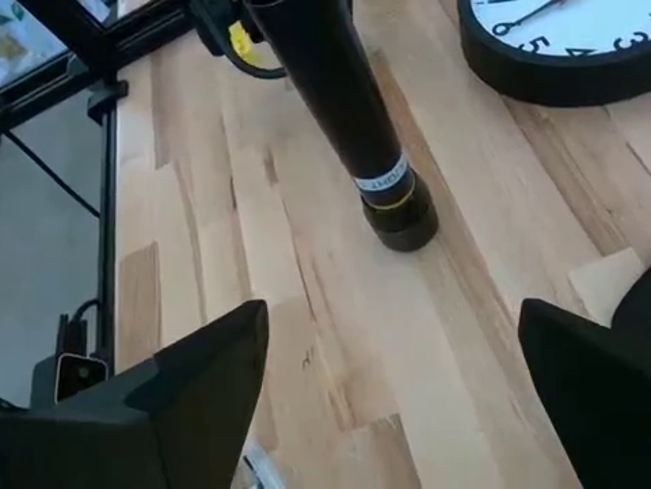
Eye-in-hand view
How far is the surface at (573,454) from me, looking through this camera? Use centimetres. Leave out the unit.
8.3
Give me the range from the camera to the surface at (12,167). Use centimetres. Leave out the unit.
228.4
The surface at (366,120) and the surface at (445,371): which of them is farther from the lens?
surface at (445,371)
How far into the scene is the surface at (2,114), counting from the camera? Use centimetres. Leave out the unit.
64.3
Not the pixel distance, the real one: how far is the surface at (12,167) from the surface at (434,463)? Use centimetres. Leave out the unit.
263.9
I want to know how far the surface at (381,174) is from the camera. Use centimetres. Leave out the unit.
25.7
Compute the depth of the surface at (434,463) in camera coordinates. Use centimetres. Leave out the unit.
25.8
